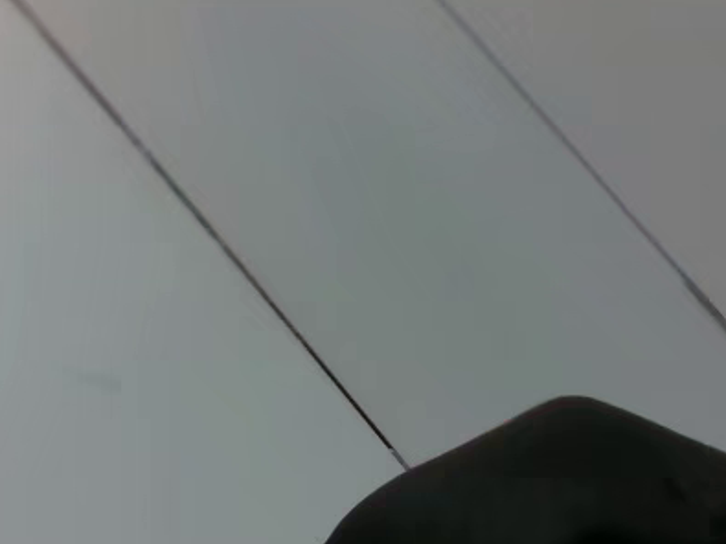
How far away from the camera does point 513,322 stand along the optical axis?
0.746m

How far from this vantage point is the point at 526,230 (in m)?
0.695

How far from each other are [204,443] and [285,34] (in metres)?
0.357

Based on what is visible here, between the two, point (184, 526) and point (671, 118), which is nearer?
point (671, 118)

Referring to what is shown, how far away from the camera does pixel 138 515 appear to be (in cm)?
88.5

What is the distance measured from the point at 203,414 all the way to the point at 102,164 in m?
0.241

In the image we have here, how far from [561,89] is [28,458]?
0.513m

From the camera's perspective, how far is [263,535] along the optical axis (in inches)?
36.09

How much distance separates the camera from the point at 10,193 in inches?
37.19

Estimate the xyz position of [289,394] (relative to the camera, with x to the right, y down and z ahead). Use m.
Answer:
(-0.064, 0.107, 0.967)

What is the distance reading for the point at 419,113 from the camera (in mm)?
708

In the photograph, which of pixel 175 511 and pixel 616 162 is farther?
pixel 175 511

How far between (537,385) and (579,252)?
12.5cm

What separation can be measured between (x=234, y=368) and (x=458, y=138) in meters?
0.353

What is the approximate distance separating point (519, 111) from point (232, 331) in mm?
404

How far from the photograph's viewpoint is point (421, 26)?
66.8cm

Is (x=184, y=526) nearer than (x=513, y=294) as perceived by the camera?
No

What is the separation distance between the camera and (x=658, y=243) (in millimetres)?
629

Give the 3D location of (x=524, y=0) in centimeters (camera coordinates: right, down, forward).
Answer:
(8.5, -14.3, 60.7)

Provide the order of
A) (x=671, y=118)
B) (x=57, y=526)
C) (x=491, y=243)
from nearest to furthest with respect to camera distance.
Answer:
(x=671, y=118) < (x=491, y=243) < (x=57, y=526)

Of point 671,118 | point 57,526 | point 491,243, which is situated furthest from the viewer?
point 57,526

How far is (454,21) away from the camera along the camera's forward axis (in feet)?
2.134

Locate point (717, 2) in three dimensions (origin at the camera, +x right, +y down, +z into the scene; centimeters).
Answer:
(16.1, -12.2, 52.9)
